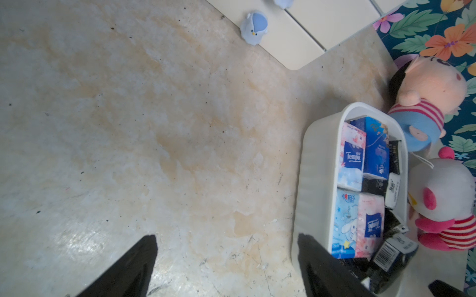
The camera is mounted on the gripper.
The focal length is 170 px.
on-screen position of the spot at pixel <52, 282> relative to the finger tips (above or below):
below
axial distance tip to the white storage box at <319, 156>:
4.6 inches
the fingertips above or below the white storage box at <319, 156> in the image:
below
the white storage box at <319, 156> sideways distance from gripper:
4.3 inches to the right
